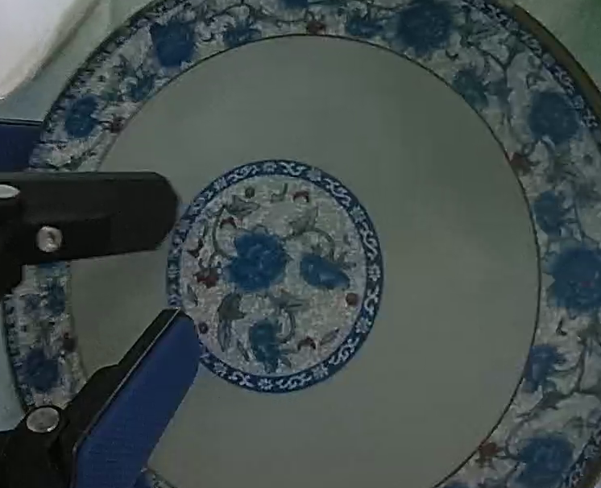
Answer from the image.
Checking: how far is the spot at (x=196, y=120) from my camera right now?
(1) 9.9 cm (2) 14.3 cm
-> (2)
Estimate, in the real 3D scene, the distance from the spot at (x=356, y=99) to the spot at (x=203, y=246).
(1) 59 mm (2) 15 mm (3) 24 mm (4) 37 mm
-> (1)
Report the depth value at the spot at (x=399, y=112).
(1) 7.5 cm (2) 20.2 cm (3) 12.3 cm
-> (3)
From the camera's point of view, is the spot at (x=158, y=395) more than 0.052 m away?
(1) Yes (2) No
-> (1)
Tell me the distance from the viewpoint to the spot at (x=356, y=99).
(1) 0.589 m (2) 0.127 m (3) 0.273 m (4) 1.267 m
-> (2)
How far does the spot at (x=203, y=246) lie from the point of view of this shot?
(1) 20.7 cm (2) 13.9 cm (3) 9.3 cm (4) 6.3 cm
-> (2)
